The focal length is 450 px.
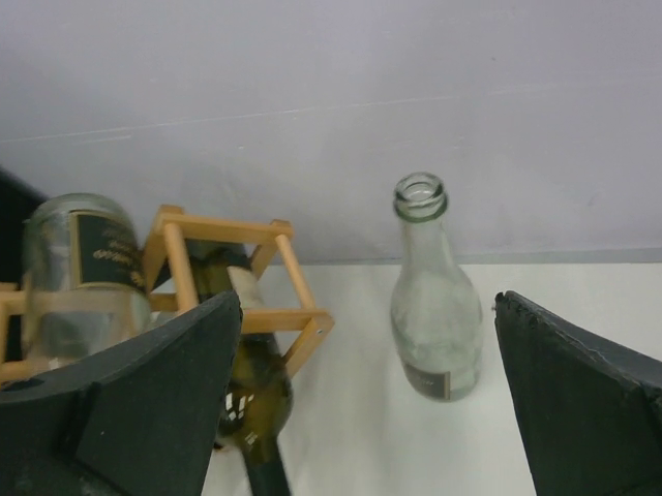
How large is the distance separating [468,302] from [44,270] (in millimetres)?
316

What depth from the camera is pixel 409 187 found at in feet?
0.852

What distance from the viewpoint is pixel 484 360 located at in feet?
1.585

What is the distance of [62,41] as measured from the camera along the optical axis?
406mm

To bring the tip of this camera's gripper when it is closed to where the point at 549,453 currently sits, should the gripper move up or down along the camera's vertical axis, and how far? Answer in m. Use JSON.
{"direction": "down", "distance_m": 0.031}

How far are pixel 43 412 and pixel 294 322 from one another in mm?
314

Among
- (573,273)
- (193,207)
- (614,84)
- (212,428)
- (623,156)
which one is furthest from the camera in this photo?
(193,207)

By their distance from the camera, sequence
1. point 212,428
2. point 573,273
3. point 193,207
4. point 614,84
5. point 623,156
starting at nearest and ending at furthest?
point 212,428 → point 614,84 → point 623,156 → point 573,273 → point 193,207

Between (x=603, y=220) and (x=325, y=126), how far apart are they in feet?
1.103

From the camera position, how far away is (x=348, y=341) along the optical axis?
0.538m

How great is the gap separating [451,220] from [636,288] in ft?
0.742

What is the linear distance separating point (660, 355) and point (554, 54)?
330mm

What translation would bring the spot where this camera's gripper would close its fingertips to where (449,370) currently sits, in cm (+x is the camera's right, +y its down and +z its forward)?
(9.2, 9.0, 23.3)

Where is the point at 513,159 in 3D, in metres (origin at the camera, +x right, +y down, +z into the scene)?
(0.186, -0.090, 0.439)

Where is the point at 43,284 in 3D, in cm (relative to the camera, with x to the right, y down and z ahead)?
(-20.6, 2.7, 34.1)

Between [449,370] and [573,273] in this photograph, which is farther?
[573,273]

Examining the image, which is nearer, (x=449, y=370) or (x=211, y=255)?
(x=449, y=370)

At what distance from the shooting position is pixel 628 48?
0.329 m

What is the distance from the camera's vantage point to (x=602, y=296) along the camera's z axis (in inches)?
19.21

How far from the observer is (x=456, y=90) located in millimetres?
385

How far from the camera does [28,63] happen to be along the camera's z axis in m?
0.432

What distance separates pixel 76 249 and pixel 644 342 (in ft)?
1.783

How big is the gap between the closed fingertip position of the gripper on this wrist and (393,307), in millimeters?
221

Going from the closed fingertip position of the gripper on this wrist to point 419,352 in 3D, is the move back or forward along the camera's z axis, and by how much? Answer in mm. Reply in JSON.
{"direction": "forward", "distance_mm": 220}

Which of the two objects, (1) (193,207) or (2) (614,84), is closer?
(2) (614,84)

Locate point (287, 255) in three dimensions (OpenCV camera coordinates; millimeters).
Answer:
(-40, 7, 428)

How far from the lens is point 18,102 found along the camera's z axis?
47.4 cm
